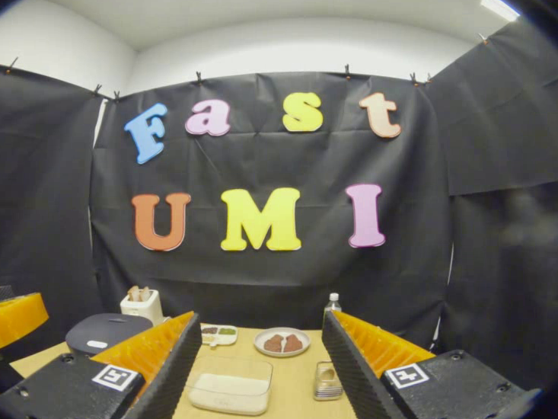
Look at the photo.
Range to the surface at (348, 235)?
1.04 meters

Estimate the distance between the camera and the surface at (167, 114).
1.13 meters

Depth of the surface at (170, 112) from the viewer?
1.13 meters

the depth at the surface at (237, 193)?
1.11 meters

